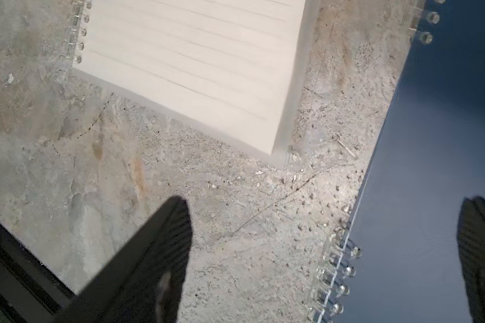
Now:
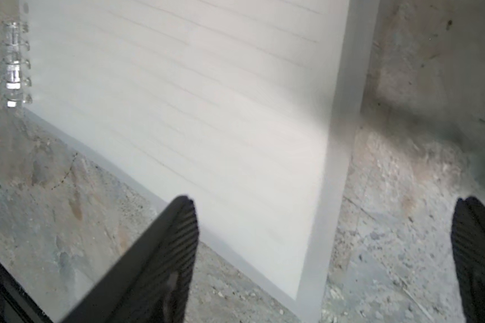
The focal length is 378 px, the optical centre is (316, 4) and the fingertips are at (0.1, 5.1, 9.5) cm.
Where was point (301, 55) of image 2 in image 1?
out of view
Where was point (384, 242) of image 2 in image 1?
[327, 111]
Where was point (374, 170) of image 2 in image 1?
[323, 65]
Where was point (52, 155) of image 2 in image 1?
[85, 108]
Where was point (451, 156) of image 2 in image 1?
[363, 48]
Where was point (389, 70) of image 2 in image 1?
[332, 4]
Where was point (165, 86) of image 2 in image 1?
[193, 31]
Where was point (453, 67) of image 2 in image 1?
out of view
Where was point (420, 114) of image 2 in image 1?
[348, 26]
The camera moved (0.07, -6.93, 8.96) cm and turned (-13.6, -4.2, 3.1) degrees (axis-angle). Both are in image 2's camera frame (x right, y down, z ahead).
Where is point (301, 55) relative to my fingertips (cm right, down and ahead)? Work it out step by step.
Match in image 1: out of view, so can't triangulate
Depth by eye ≈ 12.7 cm
Right of the camera = (x − centre x) × depth / focal length = (301 − 316) × 12.7 / 378 = -0.5 cm
Down from the camera = (y − centre y) × depth / focal length = (55 − 4) × 12.7 / 378 = 1.7 cm
From the fingertips = (right, down, depth) − fingertips = (-0.5, 1.7, 12.7) − (0.1, 5.1, 9.5) = (-0.6, -3.4, 3.2) cm
Is that point where the fingertips would close? no
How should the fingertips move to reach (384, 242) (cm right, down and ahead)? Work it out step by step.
Match in image 1: (327, 111)
Lens distortion: small
Corrected for the turn = (327, 111) rotated by (13.6, 4.2, -3.1) degrees = (357, 17)
Parallax in y = 17 − 242 = -225 px
Pixels from centre = 17 − 4 = 13 px
Depth = (focal length × move down − pixels from centre × move ahead) / parallax = (378 × (-6.93) − 13 × 8.96) / (-225) = (-2619.54 − 116.48) / (-225) = -2736.02 / (-225) = 12.2 cm
Right of the camera ≈ 2.2 cm
Down from the camera ≈ 7.2 cm
From the fingertips = (right, down, depth) − fingertips = (2.2, 7.2, 12.2) − (0.1, 5.1, 9.5) = (2.1, 2.1, 2.7) cm
Is that point where the fingertips would close? no
